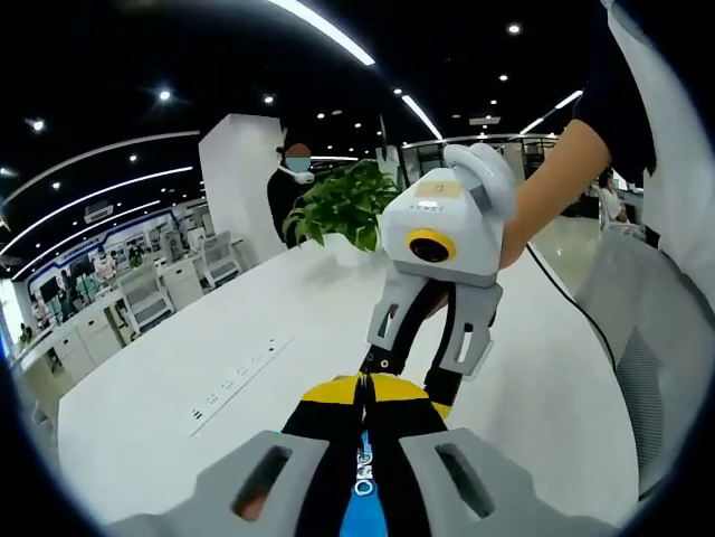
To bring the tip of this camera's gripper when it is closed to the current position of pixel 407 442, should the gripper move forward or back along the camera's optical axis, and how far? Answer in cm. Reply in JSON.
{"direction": "back", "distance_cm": 6.3}

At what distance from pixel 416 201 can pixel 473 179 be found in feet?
0.123

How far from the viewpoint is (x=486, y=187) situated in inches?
4.38

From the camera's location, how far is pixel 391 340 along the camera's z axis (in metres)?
0.159

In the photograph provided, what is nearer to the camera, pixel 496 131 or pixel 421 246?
pixel 421 246

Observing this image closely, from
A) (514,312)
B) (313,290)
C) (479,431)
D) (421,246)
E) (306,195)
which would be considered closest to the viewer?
(421,246)

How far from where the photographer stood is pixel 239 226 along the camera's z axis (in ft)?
9.391

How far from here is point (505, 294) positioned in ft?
1.410

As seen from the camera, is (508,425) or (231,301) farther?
(231,301)

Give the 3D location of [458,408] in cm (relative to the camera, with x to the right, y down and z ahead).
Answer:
(11.3, 16.5, 22.6)

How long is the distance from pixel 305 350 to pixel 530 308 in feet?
1.407

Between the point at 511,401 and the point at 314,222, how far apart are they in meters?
0.652

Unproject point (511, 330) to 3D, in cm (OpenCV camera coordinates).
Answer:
(24.7, 10.2, 32.6)

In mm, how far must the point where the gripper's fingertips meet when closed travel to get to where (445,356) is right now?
53

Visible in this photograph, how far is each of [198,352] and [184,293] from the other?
206.6 centimetres

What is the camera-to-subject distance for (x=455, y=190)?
0.112 metres

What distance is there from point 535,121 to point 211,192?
6.934 meters

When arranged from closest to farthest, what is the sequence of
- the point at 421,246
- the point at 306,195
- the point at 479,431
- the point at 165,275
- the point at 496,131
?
the point at 421,246 → the point at 479,431 → the point at 306,195 → the point at 165,275 → the point at 496,131

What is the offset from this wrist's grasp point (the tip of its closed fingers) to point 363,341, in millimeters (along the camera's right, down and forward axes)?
(-2, 68, 282)

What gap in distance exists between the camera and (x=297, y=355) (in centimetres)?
38.8

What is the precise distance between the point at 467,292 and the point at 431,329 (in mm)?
263

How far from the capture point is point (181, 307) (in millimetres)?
1845

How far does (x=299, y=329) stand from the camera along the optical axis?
1.538 feet

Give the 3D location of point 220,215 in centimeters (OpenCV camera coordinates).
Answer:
(-210.4, -79.5, 298.1)

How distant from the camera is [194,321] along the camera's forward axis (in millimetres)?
585

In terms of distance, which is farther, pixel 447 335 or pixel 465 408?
pixel 465 408

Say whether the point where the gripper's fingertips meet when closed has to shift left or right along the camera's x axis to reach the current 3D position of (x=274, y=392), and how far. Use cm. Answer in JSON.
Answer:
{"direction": "left", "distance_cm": 13.7}
